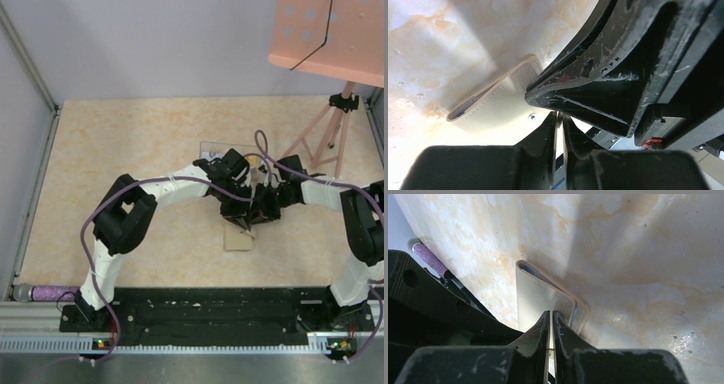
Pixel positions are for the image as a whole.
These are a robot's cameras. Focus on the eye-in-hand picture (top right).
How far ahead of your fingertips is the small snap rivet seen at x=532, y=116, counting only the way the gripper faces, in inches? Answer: 0.3 inches
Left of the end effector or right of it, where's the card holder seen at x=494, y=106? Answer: left
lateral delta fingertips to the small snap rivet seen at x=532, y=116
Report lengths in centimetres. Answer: 2.4 centimetres to the left
